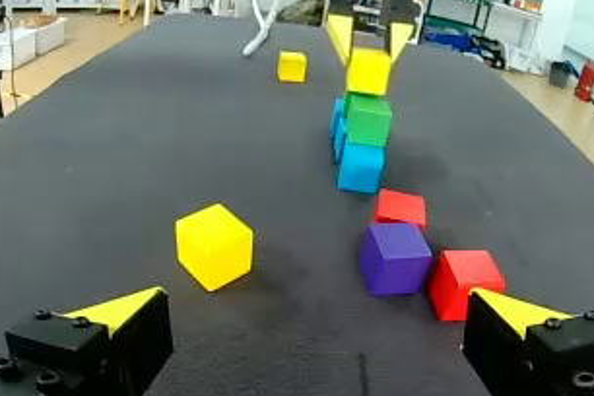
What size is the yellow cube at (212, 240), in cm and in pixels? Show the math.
Real size ≈ 4.3 cm
Edges: (198, 211), (234, 283)
Size in the image = √((234 - 198)² + (283 - 211)²) = 80 px
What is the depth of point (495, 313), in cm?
8.5
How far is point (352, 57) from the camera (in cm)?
31.7
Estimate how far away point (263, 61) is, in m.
0.571
